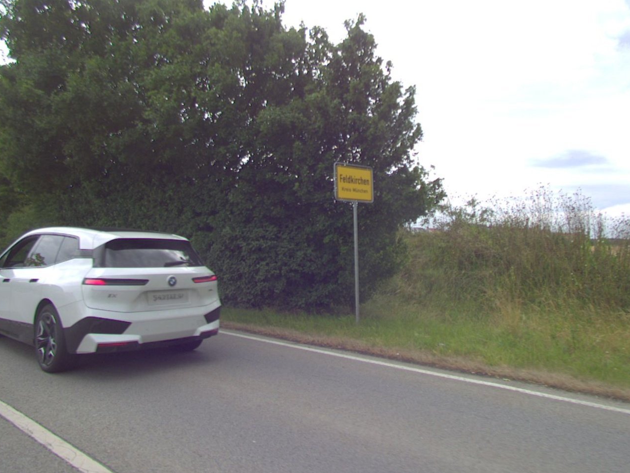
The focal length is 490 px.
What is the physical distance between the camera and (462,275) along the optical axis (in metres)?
14.1

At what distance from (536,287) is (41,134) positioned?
14012 millimetres

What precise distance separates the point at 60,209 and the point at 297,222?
9.16 meters

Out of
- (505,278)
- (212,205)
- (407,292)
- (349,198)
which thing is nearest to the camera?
(349,198)

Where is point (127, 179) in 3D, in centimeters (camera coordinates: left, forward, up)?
(506, 1341, 150)

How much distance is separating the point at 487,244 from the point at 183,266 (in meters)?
11.5

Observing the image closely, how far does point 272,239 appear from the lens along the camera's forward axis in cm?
1082

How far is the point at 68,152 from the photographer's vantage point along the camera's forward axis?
14.6m

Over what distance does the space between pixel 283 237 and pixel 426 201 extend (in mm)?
3093

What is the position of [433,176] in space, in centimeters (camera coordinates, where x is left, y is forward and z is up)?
(-278, 1148, 137)

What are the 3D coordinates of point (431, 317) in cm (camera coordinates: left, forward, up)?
(-288, 1222, -195)

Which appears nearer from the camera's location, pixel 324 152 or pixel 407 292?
pixel 324 152

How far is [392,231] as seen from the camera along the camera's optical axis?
35.0ft

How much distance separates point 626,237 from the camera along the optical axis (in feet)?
41.7

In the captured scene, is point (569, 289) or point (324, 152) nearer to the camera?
point (324, 152)

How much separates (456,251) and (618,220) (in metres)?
4.76

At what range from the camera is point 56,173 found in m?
15.3

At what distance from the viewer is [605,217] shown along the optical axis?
12.9 metres

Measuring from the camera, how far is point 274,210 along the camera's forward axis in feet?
36.3

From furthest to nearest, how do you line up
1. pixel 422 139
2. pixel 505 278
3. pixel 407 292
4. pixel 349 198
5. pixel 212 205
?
pixel 407 292
pixel 505 278
pixel 212 205
pixel 349 198
pixel 422 139

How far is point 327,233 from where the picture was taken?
34.1ft

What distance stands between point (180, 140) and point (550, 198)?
9.93 metres

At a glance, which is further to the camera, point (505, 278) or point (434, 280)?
point (434, 280)
